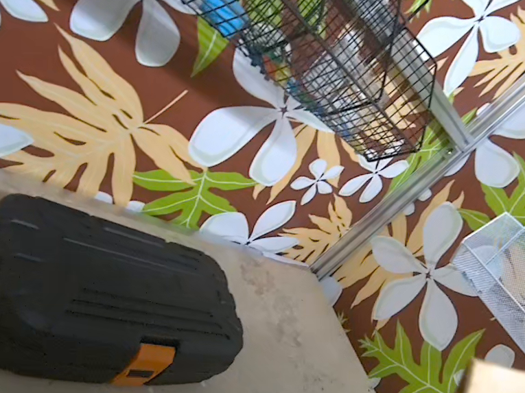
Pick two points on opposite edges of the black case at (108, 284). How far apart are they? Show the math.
True span ≈ 14.5 cm
Edges: (76, 382), (128, 227)
Span in the image = √((128 - 76)² + (382 - 227)²) = 163 px
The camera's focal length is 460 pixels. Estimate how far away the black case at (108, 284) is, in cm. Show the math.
Distance = focal length × true span / span in the image = 460 × 14.5 / 163 = 40.9 cm
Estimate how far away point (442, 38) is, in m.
0.653
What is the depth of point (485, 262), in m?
0.806
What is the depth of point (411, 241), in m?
0.915
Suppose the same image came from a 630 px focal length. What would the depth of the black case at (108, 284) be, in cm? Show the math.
Distance = focal length × true span / span in the image = 630 × 14.5 / 163 = 56.0 cm
